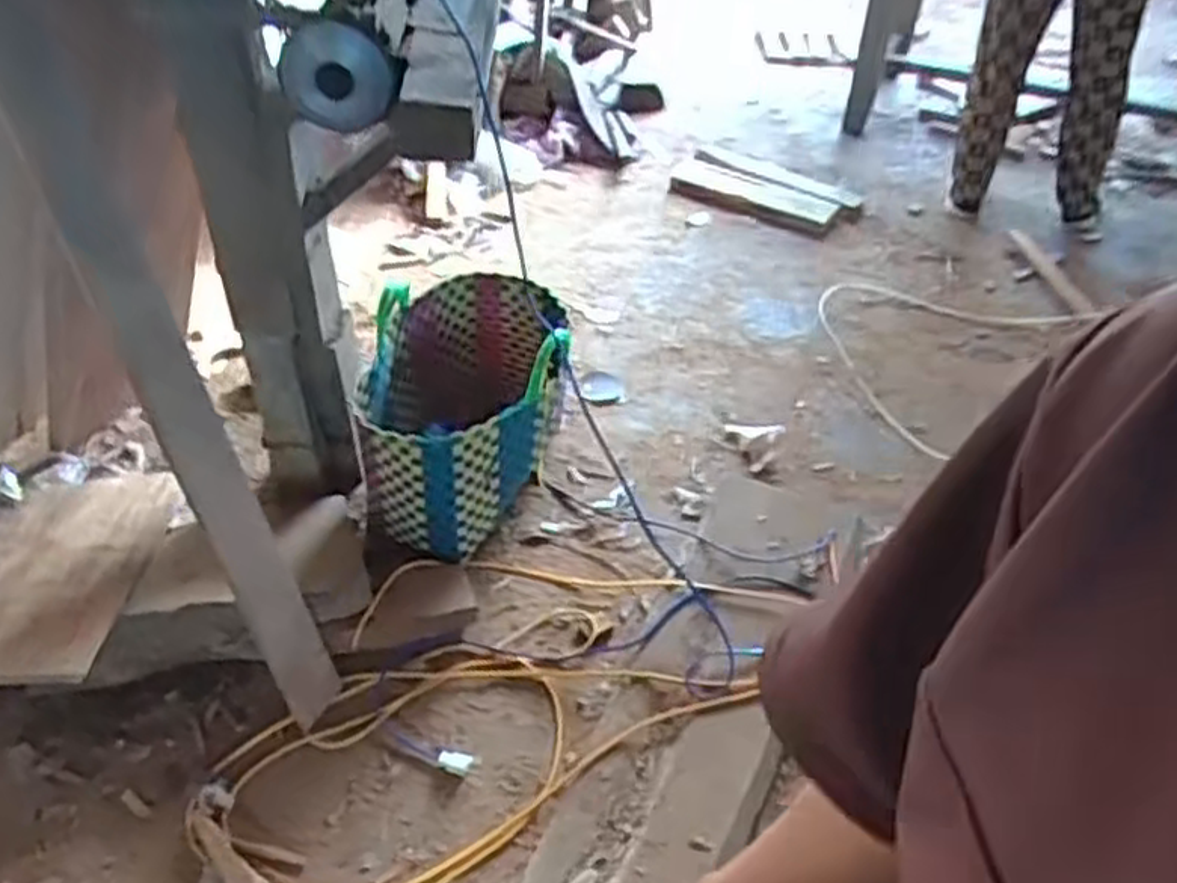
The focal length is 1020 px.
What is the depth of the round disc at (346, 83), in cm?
126.0
